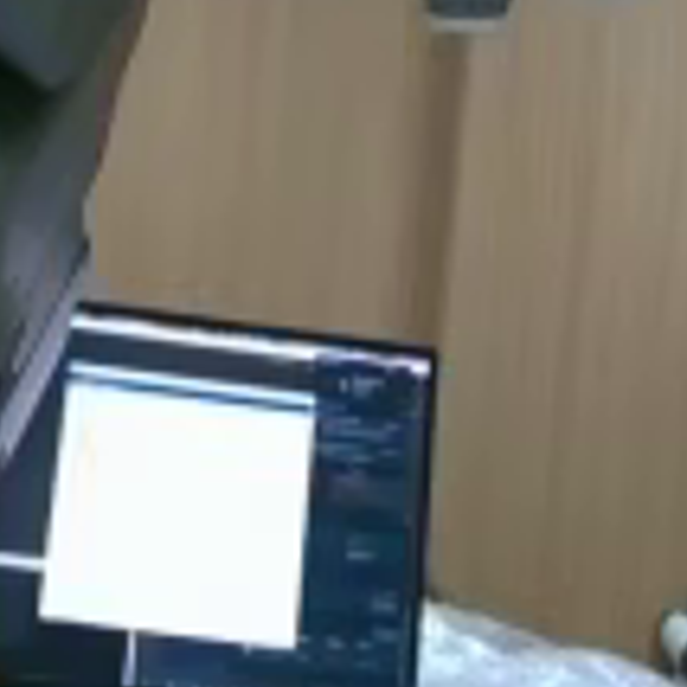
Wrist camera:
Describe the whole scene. A lit screen with a dark frame stands at the lower left, showing a bright white window over a dark blue background. Behind it is a wood-grain surface with a darker vertical band, and a pale, shiny, crumpled-looking material is at the bottom right. The picture is blurry, and a dark grey object fills the upper left edge.
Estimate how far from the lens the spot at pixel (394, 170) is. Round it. 2.7 m
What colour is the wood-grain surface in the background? Light brown.
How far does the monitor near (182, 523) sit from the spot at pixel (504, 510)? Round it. 1.8 m
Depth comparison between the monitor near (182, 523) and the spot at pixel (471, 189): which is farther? the spot at pixel (471, 189)
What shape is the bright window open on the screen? Roughly square.
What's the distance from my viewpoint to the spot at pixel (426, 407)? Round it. 1.0 m
